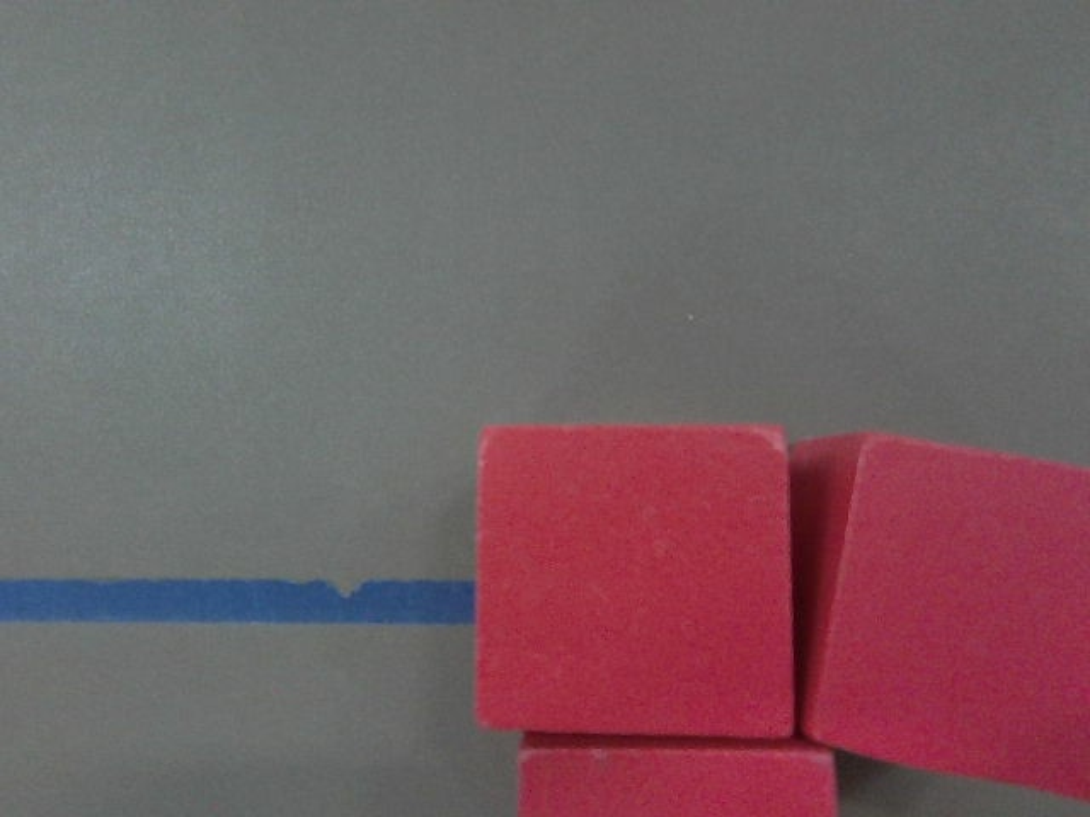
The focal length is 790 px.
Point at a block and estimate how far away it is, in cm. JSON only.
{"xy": [944, 554], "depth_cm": 12.5}
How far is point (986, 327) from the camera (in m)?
0.18
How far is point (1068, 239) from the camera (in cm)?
17.7
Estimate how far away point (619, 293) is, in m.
0.18
